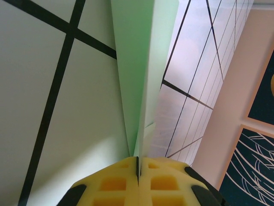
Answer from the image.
- In the robot's wrist image, does the tool tip move up or down to aim at the paper at (x=141, y=64)?
- up
- Camera distance of the paper at (x=141, y=64)?
- around 10.1 cm
